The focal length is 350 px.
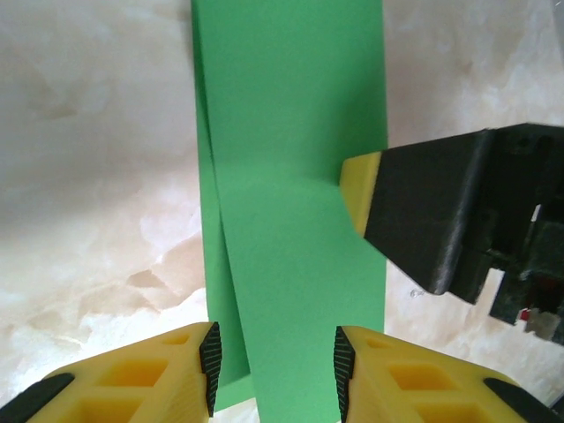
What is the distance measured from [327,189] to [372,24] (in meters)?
0.090

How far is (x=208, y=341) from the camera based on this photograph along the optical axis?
0.272ft

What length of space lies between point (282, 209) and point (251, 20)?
8.4cm

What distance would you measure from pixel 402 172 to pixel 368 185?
0.047 ft

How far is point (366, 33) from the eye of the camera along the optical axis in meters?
0.179

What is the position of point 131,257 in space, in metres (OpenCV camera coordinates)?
(-0.061, 0.019, 0.138)

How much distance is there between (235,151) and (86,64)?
6.4cm

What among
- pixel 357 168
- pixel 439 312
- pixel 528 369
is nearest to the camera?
pixel 357 168

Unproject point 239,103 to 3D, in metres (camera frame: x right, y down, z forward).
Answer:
(-0.018, -0.046, 0.149)

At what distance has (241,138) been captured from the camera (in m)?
0.153

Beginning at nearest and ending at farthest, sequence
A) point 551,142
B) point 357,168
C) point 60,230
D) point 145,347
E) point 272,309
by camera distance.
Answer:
point 145,347 → point 551,142 → point 60,230 → point 357,168 → point 272,309

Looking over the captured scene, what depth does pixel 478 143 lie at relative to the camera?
108 millimetres

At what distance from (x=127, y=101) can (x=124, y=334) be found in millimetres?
93

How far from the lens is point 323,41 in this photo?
0.164m

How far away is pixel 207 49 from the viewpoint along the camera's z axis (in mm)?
141

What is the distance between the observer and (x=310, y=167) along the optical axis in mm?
170

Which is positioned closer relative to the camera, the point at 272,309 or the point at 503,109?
the point at 272,309

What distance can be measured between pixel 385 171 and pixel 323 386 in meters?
0.132

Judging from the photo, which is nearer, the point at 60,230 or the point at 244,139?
the point at 60,230

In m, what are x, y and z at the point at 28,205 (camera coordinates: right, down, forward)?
(-0.088, -0.002, 0.118)

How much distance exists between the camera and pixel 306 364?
0.612ft

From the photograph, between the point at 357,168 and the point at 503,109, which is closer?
the point at 357,168

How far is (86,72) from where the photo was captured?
12.2cm
